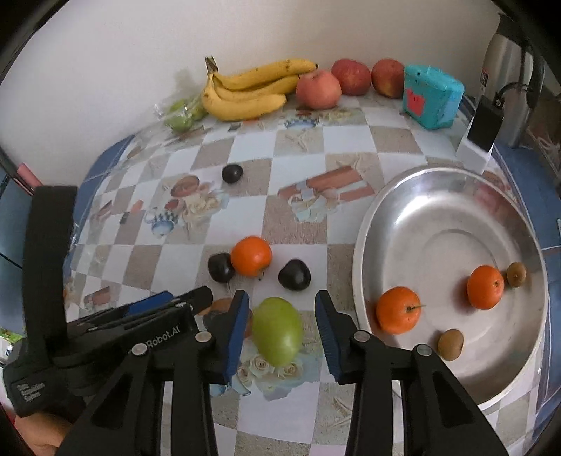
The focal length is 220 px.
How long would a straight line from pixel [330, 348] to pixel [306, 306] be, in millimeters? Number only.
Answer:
94
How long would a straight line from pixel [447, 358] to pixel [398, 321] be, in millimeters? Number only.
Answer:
61
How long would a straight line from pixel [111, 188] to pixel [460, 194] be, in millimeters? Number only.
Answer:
596
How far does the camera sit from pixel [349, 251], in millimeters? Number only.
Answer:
187
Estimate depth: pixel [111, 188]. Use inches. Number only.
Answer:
13.9
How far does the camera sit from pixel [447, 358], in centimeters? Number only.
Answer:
11.0
